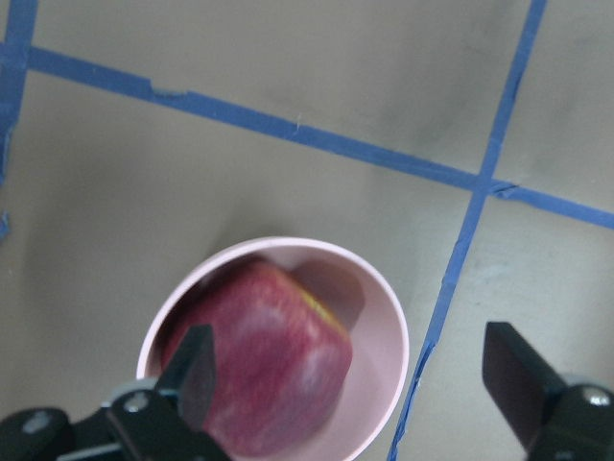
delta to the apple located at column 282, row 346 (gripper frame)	2.7 centimeters to the left / 2.2 centimeters down / 3.7 centimeters forward.
